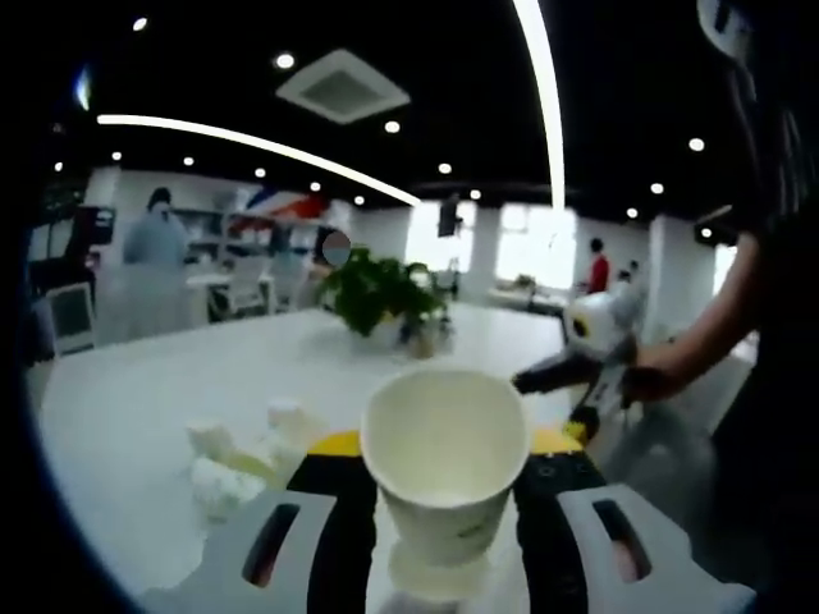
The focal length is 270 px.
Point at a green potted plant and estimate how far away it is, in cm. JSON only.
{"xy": [376, 291], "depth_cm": 69.6}
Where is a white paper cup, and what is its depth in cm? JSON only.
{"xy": [444, 434], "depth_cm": 10.5}
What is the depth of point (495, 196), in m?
5.268
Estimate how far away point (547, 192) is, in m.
4.363
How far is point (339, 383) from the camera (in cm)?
56.3
